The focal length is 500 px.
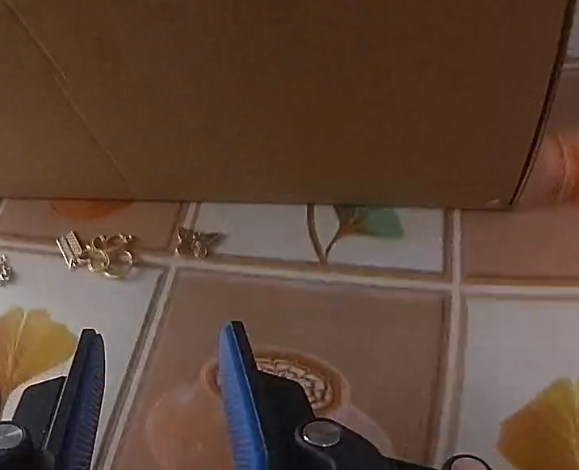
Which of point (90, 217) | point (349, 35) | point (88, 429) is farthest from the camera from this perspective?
point (90, 217)

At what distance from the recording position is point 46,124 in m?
0.159

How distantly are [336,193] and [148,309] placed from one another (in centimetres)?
8.0

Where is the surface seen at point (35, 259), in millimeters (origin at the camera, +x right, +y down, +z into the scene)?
(-108, 11, 194)

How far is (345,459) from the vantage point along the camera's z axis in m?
0.079

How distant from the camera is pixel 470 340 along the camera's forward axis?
152 millimetres

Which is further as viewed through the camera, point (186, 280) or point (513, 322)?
point (186, 280)

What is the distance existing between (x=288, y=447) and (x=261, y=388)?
1.8cm

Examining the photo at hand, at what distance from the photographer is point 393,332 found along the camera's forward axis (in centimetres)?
15.8

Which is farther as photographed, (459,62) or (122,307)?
(122,307)

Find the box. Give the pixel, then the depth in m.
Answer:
(245, 52), 0.123 m

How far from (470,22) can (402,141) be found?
48 millimetres

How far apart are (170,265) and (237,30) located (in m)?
0.097

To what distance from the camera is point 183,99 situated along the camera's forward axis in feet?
0.467

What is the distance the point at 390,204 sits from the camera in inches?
7.04

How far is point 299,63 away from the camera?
0.125 m

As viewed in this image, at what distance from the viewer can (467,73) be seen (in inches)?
4.71

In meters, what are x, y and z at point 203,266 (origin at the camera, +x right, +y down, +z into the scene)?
(-0.032, 0.011, 0.181)
